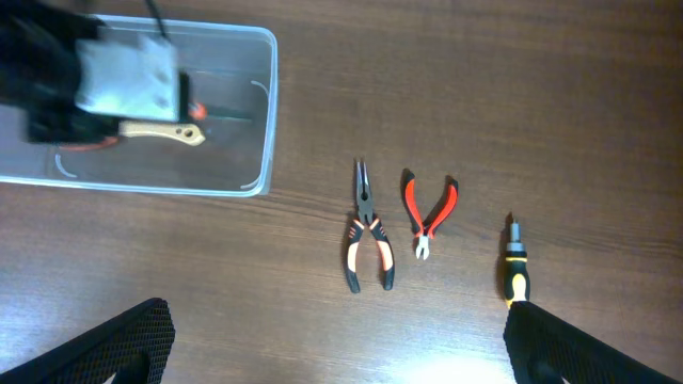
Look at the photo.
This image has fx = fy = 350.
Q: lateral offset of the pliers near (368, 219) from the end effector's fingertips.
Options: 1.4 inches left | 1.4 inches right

1.4 inches right

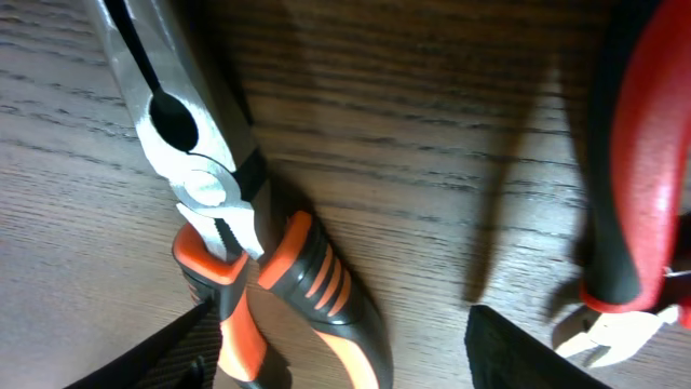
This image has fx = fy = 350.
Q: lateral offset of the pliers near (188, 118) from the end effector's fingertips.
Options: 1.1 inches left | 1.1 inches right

1.1 inches left

